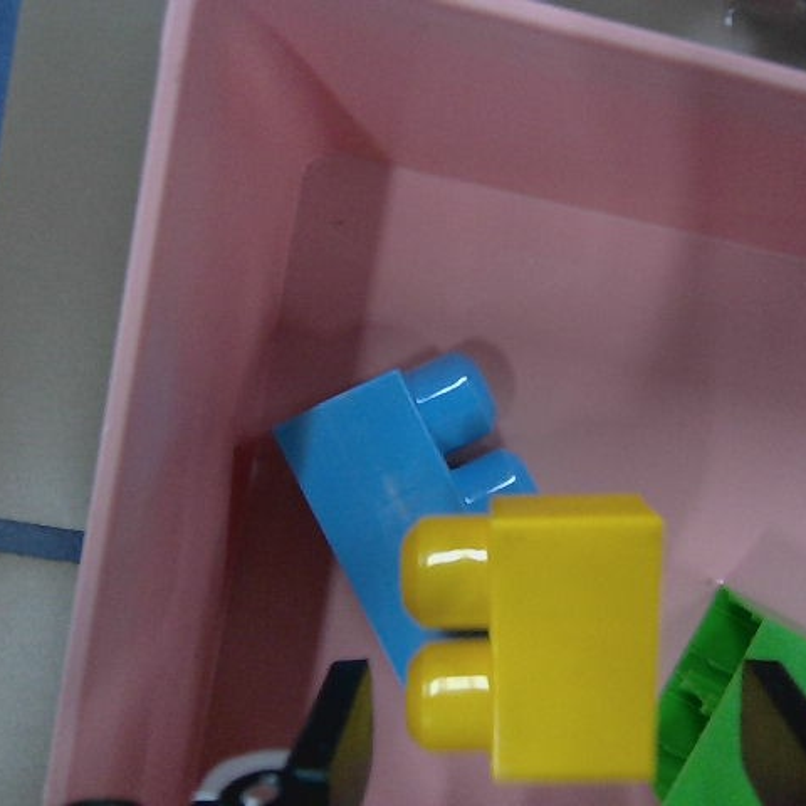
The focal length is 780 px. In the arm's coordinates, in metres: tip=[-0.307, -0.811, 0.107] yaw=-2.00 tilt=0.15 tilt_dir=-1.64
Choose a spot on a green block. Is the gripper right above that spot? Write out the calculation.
Green block: pixel (699, 763)
Going straight down, the gripper lands at: (564, 684)
Gap right in the image: about 0.056 m
Gap up in the image: about -0.055 m
Image right, in the arm's axes = (cos(yaw), sin(yaw)) = (cos(-2.00), sin(-2.00)) = (-0.416, -0.909)
Image up, in the arm's axes = (-sin(yaw), cos(yaw)) = (0.909, -0.416)
Move = gap right * image right + gap up * image up = 0.056 * (-0.416, -0.909) + (-0.055) * (0.909, -0.416) = (-0.073, -0.028) m
Goal = tip + move = (-0.307, -0.811) + (-0.073, -0.028) = (-0.380, -0.839) m
Distance to move = sqrt((-0.073)^2 + (-0.028)^2) = 0.078 m
Lined up (within 0.02 m)? 0.078 >= 0.02, so no
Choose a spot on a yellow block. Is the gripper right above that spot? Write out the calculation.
Yellow block: pixel (551, 571)
Going straight down, the gripper lands at: (564, 684)
Gap right in the image: about -0.004 m
Gap up in the image: about 0.025 m
Image right, in the arm's axes = (cos(yaw), sin(yaw)) = (cos(-2.00), sin(-2.00)) = (-0.416, -0.909)
Image up, in the arm's axes = (-sin(yaw), cos(yaw)) = (0.909, -0.416)
Move = gap right * image right + gap up * image up = -0.004 * (-0.416, -0.909) + 0.025 * (0.909, -0.416) = (0.024, -0.007) m
Goal = tip + move = (-0.307, -0.811) + (0.024, -0.007) = (-0.283, -0.818) m
Distance to move = sqrt(0.024^2 + (-0.007)^2) = 0.025 m
Lined up (within 0.02 m)? 0.025 >= 0.02, so no
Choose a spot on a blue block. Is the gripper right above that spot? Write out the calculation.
Blue block: pixel (368, 452)
Going straight down, the gripper lands at: (564, 684)
Gap right in the image: about -0.041 m
Gap up in the image: about 0.042 m
Image right, in the arm's axes = (cos(yaw), sin(yaw)) = (cos(-2.00), sin(-2.00)) = (-0.416, -0.909)
Image up, in the arm's axes = (-sin(yaw), cos(yaw)) = (0.909, -0.416)
Move = gap right * image right + gap up * image up = -0.041 * (-0.416, -0.909) + 0.042 * (0.909, -0.416) = (0.055, 0.020) m
Goal = tip + move = (-0.307, -0.811) + (0.055, 0.020) = (-0.252, -0.791) m
Distance to move = sqrt(0.055^2 + 0.020^2) = 0.059 m
Lined up (within 0.02 m)? 0.059 >= 0.02, so no
